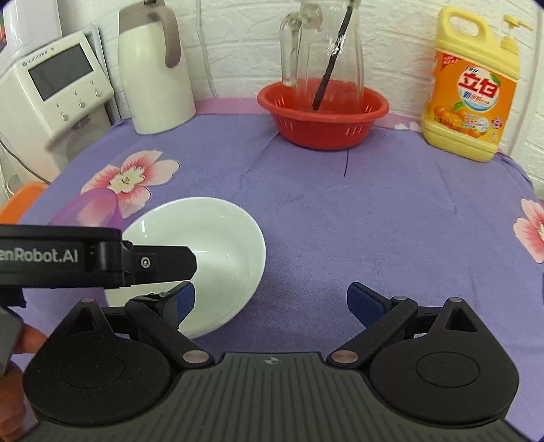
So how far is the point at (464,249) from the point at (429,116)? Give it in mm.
223 mm

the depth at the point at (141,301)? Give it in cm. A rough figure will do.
9 cm

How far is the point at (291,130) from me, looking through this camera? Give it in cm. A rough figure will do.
31 cm

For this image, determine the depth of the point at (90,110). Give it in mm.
432 mm

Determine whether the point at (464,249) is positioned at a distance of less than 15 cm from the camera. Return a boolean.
false

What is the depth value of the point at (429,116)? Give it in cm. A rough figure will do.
31 cm

